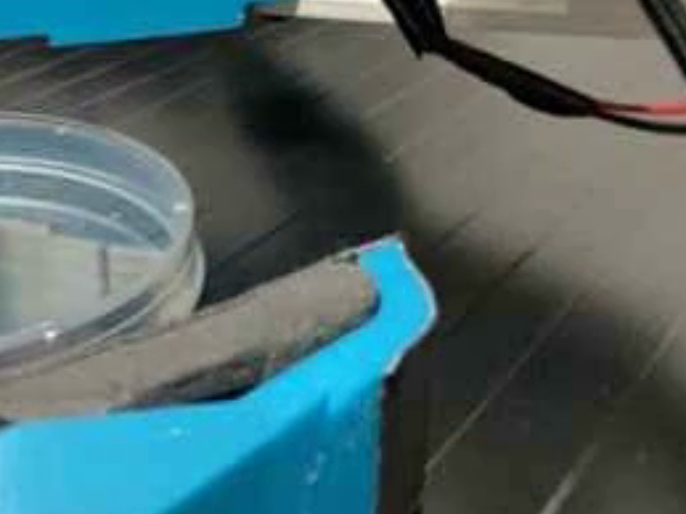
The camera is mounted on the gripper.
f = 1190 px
Query: Which is the far one, the spot at pixel (345, 6) or the spot at pixel (552, 472)?
Result: spot at pixel (345, 6)
Query: Is the spot at pixel (480, 295) nearer the camera than the spot at pixel (231, 160) is?
Result: yes
Query: Quick one: depth of the spot at pixel (589, 160)? (Unit: centimeters) Leave out the unit.
Result: 30.1
Query: The spot at pixel (480, 295) and the spot at pixel (647, 287): distance? (Unit: centimeters) Leave out the unit.
Result: 3.4
